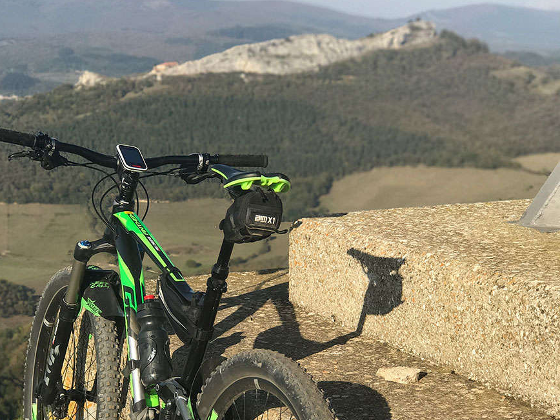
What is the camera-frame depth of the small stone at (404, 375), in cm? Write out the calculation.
Opposite edges: (376, 371), (425, 376)
True span across the line of sight: about 22.7 cm
Apparent span = sqrt((425 - 376)^2 + (376 - 371)^2) = 49 px
Focal length: about 800 px
Depth = focal length * true span / apparent span = 800 * 22.7 / 49 = 370.6 cm
